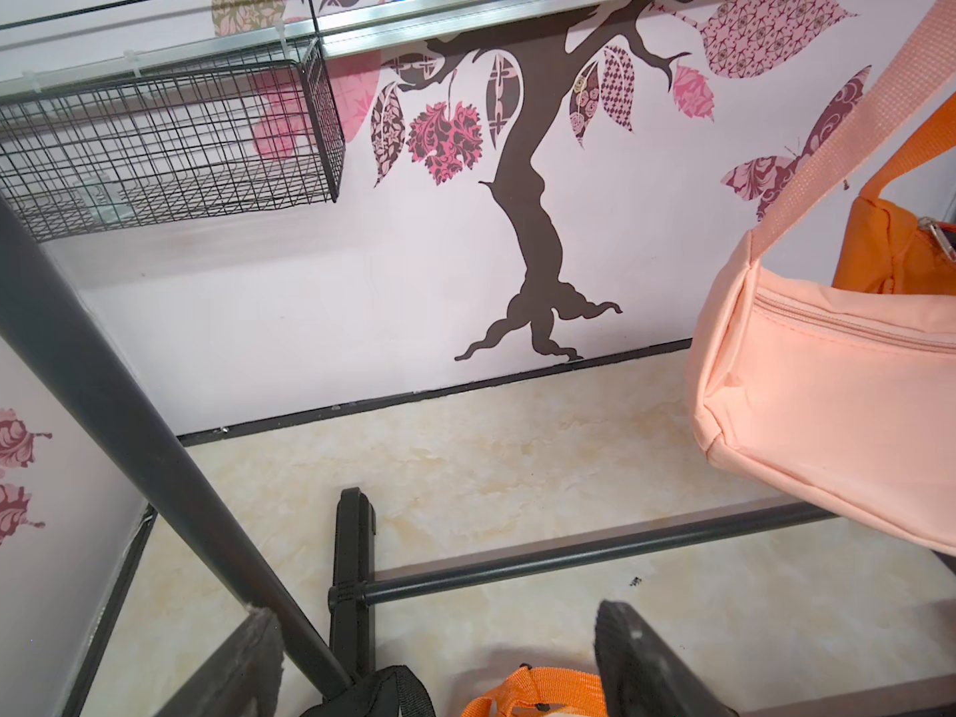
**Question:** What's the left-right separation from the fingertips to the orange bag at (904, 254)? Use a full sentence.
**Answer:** In the left-right direction, the orange bag at (904, 254) is displaced from the claw by 0.291 meters to the right.

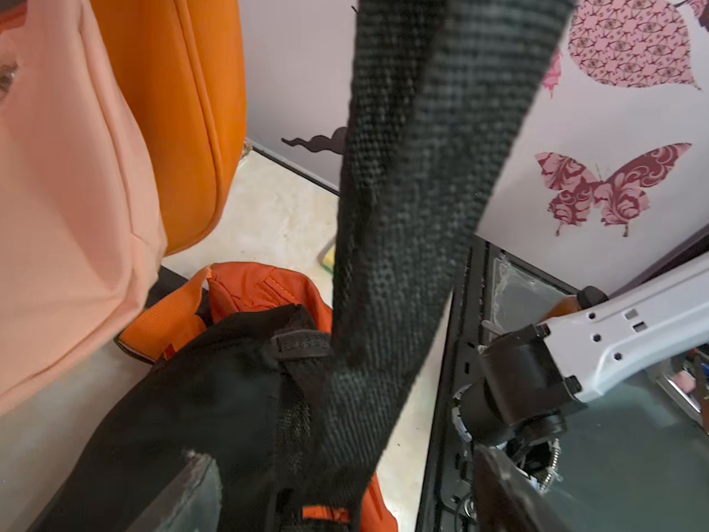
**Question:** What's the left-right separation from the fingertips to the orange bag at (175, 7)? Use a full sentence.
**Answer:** In the left-right direction, the orange bag at (175, 7) is displaced from the claw by 0.074 meters to the left.

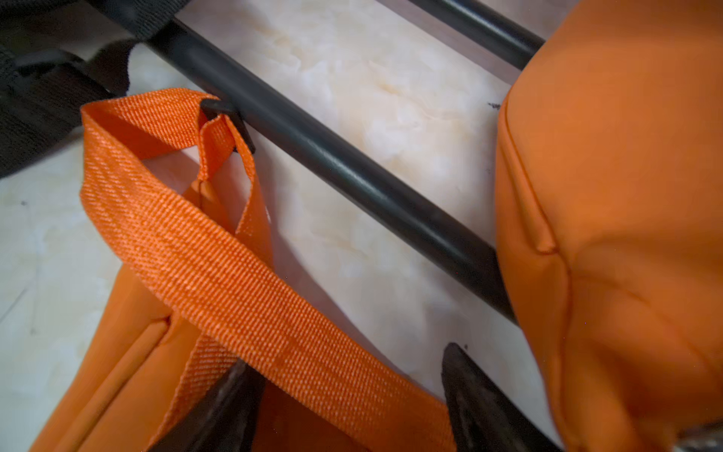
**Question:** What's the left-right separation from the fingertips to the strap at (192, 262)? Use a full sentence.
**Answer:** In the left-right direction, the strap at (192, 262) is displaced from the claw by 0.049 meters to the left.

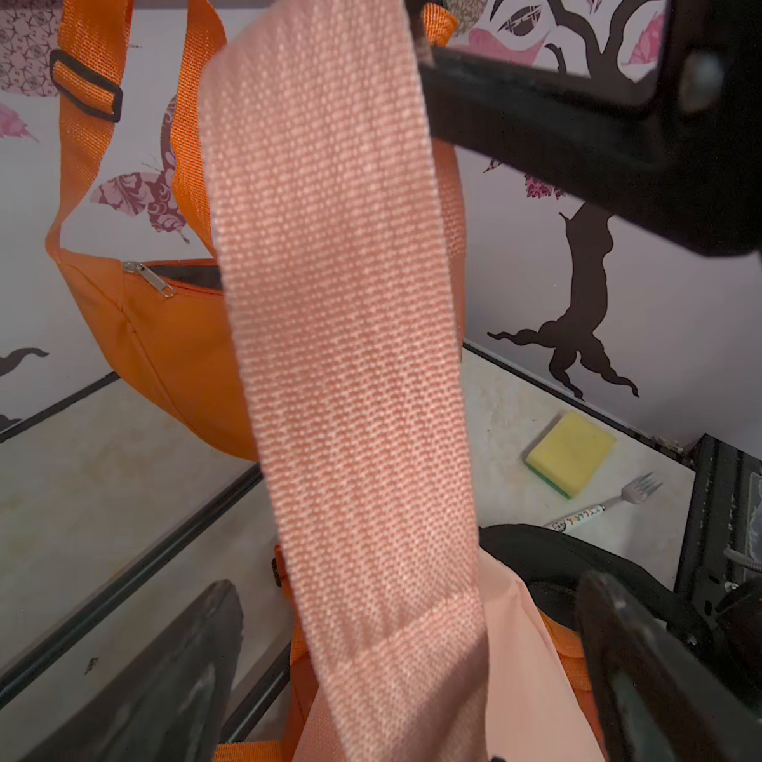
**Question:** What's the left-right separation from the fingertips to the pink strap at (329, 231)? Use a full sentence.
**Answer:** In the left-right direction, the pink strap at (329, 231) is displaced from the claw by 0.011 meters to the left.

